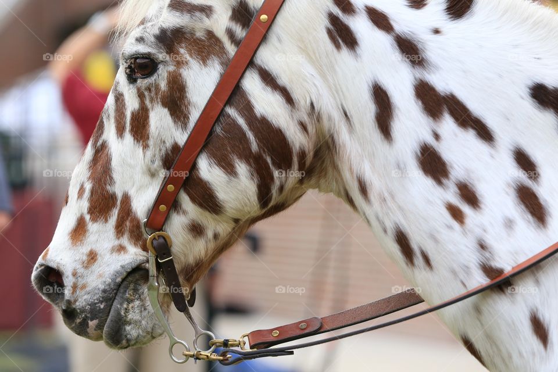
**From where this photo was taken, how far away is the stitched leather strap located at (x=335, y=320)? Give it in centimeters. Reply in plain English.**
Seen from the camera, the stitched leather strap located at (x=335, y=320) lies at a depth of 124.0 centimeters.

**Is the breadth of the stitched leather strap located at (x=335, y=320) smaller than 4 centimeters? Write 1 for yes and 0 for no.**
1

